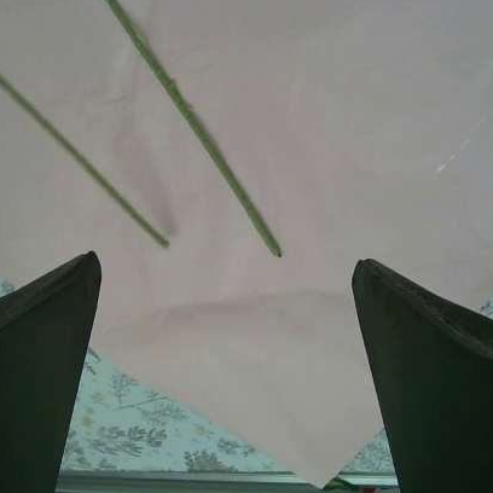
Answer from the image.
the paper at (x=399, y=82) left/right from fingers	Right by 9.2 centimeters.
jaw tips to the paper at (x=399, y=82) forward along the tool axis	13.6 centimeters.
